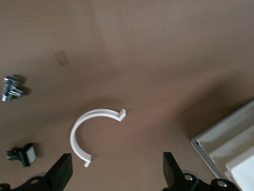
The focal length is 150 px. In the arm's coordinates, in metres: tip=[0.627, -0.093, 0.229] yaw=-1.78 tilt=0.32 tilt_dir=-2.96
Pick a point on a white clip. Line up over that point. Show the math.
White clip: pixel (74, 137)
Spot straight below the gripper: (111, 86)
Error right in the picture ≈ -0.106 m
Error up in the picture ≈ -0.125 m
Picture right, in the arm's axes = (cos(yaw), sin(yaw)) = (cos(-1.78), sin(-1.78)) = (-0.208, -0.978)
Picture up, in the arm's axes = (-sin(yaw), cos(yaw)) = (0.978, -0.208)
Move = error right × picture right + error up × picture up = -0.106 × (-0.208, -0.978) + (-0.125) × (0.978, -0.208) = (-0.100, 0.130) m
New position = tip + move = (0.627, -0.093) + (-0.100, 0.130) = (0.527, 0.037) m
Length of the move = √((-0.100)² + 0.130²) = 0.164 m
Lined up already (within 0.02 m)? 0.164 ≥ 0.02, so no
